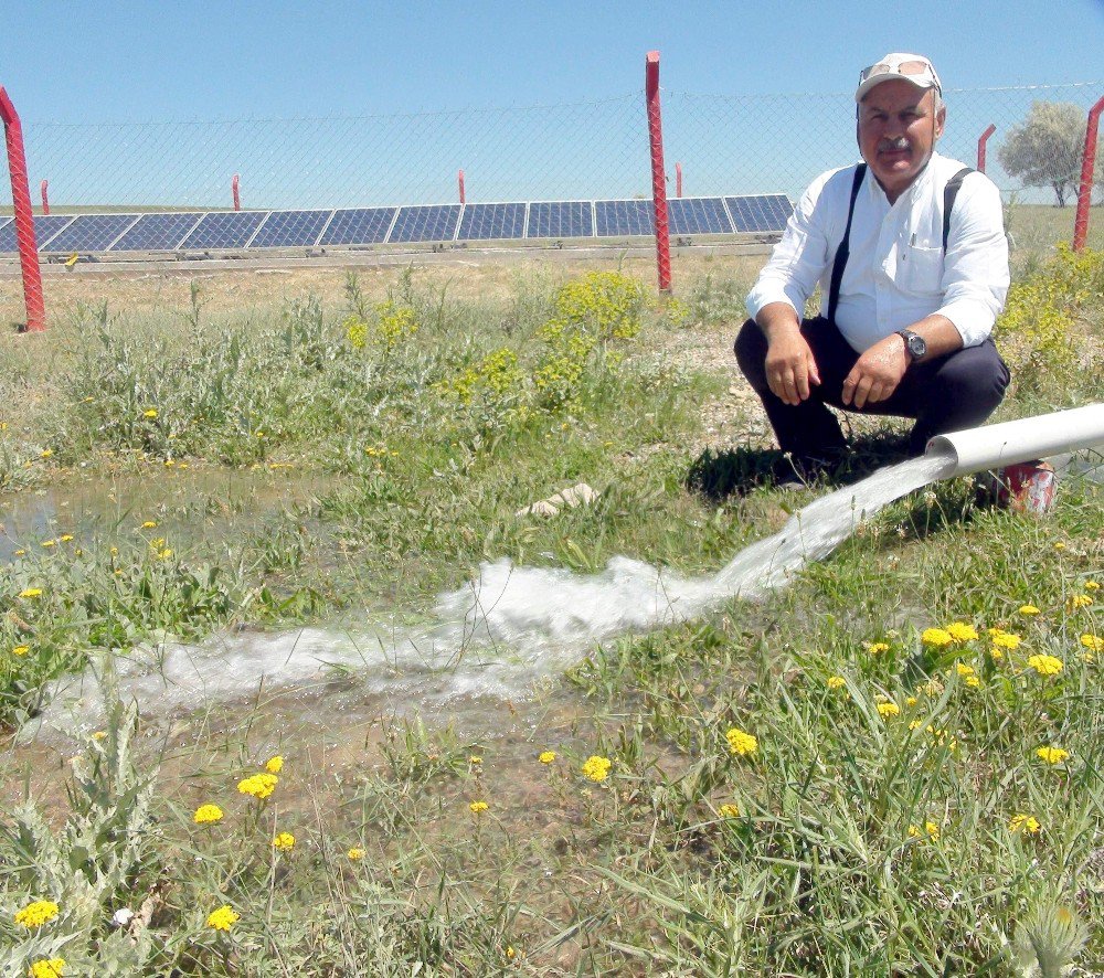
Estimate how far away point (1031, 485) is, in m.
2.848
